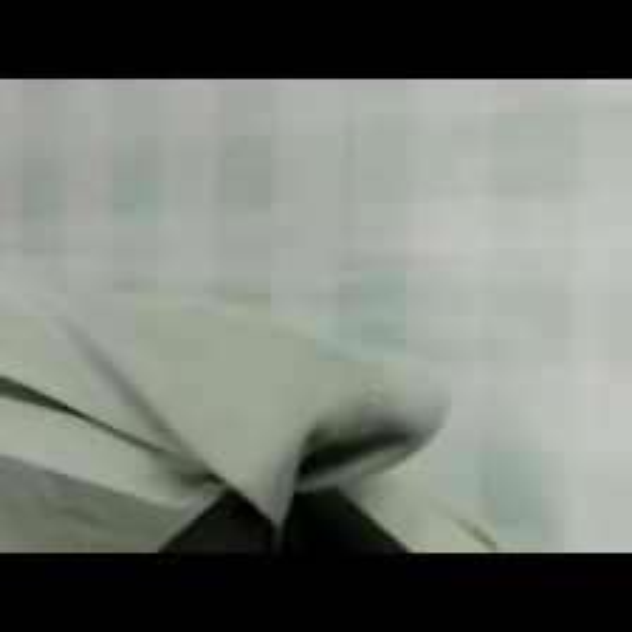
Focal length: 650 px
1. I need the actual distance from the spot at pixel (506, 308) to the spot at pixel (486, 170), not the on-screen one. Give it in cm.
6.9 centimetres.
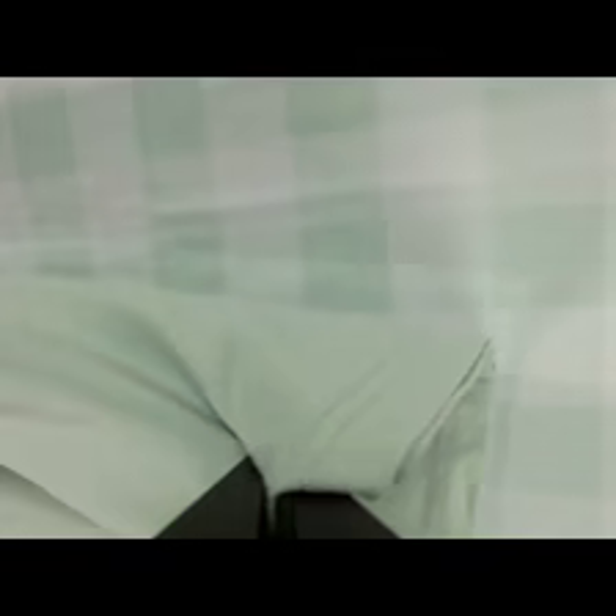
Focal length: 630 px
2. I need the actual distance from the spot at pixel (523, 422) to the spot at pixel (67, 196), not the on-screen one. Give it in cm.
25.3 centimetres.
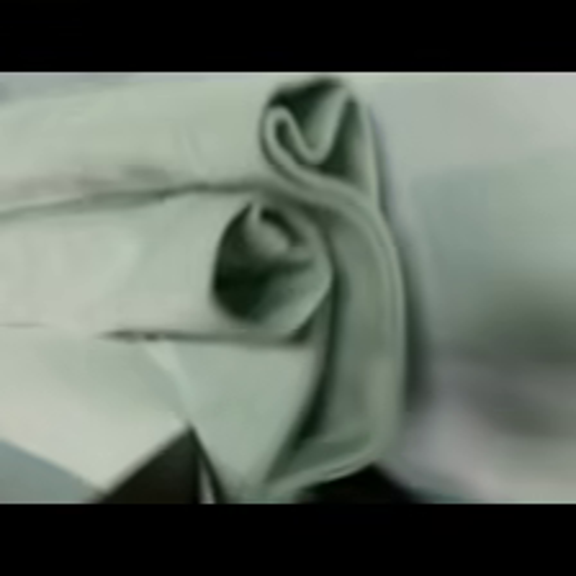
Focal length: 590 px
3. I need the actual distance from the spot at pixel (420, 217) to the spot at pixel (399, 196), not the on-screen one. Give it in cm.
0.6 centimetres.
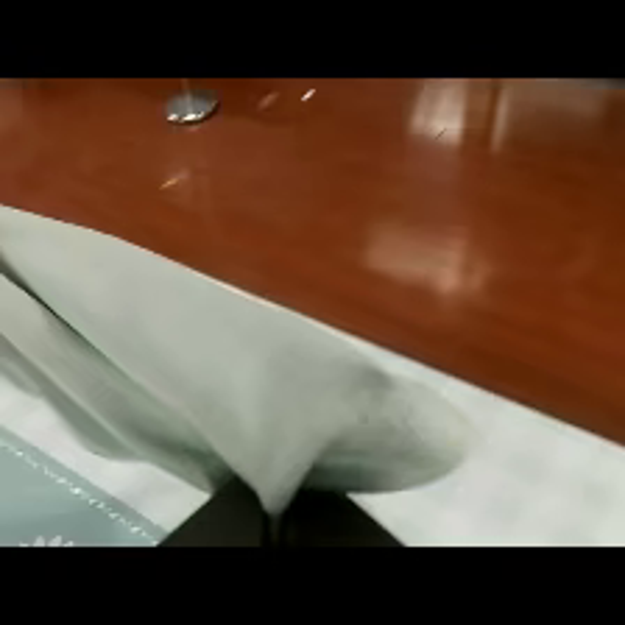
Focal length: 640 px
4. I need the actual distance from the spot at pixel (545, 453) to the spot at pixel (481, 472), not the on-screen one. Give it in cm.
8.0 centimetres.
